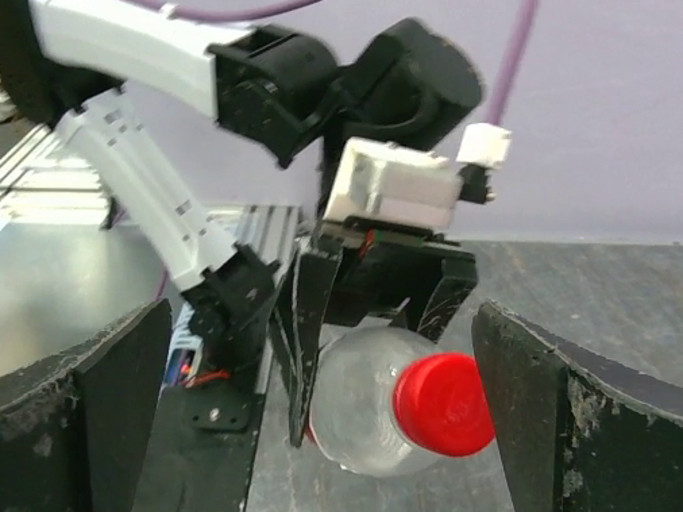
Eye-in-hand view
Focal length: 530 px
Prompt: Estimate depth: the point at (286, 454).
Response: 20.9 in

Prompt: Please tell me whether the point at (65, 435) or the point at (575, 266) is farther from the camera.
Response: the point at (575, 266)

Prompt: Give the depth of the point at (413, 423) relative to the camera.
Response: 6.6 in

